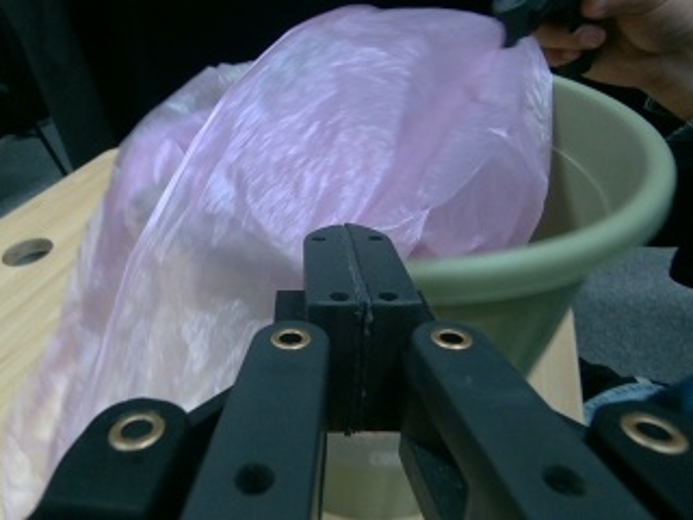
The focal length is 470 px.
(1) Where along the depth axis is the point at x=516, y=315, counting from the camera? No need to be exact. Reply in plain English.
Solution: The point at x=516, y=315 appears at a camera distance of 14 centimetres.
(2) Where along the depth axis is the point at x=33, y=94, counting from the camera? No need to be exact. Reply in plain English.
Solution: The point at x=33, y=94 appears at a camera distance of 223 centimetres.
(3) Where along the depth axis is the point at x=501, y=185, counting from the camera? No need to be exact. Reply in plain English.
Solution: The point at x=501, y=185 appears at a camera distance of 17 centimetres.
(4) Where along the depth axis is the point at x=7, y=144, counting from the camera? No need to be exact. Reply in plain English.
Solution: The point at x=7, y=144 appears at a camera distance of 229 centimetres.
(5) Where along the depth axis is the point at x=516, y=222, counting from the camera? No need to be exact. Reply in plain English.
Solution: The point at x=516, y=222 appears at a camera distance of 17 centimetres.
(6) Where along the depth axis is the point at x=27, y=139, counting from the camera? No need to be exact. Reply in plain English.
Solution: The point at x=27, y=139 appears at a camera distance of 232 centimetres.
